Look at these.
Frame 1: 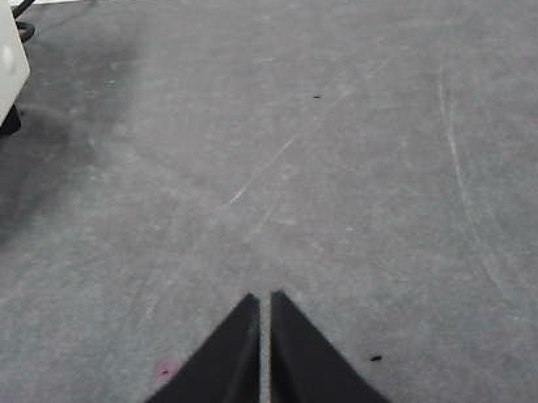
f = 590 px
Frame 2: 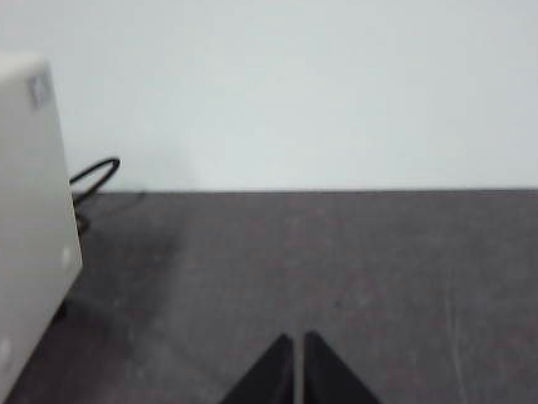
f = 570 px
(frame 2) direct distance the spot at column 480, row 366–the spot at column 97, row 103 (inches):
20.8
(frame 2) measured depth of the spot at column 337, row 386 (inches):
3.7
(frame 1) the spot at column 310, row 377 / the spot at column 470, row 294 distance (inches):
8.4
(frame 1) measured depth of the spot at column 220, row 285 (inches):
11.6
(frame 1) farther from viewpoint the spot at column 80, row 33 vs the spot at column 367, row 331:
spot at column 80, row 33
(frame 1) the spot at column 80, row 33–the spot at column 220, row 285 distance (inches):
15.7
